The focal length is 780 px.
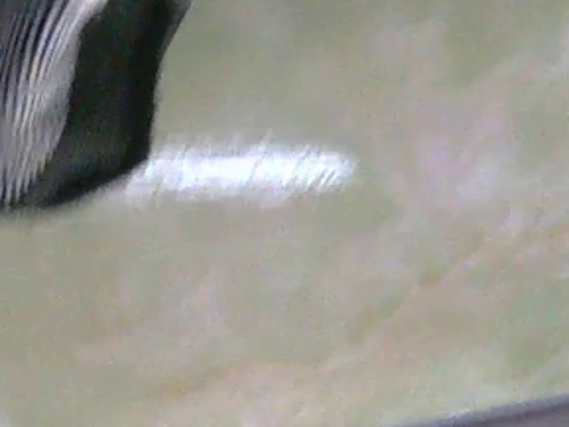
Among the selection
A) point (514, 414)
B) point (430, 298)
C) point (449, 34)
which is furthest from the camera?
point (514, 414)

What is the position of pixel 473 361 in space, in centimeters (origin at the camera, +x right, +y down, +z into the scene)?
(5.1, 4.0, 21.2)

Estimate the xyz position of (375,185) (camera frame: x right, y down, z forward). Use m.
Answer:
(0.019, -0.006, 0.170)

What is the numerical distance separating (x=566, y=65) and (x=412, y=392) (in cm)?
9.1

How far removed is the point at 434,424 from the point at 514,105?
0.305 feet

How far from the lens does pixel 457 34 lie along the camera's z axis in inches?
6.35

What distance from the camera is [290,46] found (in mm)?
146

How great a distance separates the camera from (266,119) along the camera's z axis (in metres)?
0.151

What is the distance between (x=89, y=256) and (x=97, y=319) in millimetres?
15

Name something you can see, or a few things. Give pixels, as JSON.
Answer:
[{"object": "shirt", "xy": [54, 85]}]

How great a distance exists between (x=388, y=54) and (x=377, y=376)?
0.278 ft

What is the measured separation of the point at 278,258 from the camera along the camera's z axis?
16.8 centimetres

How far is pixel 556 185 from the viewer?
0.194m

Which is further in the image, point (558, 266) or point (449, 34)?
point (558, 266)

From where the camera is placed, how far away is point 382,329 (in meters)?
0.191

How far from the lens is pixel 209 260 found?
16.0cm

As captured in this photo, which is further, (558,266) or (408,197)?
(558,266)

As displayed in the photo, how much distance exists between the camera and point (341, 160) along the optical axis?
16.3 cm
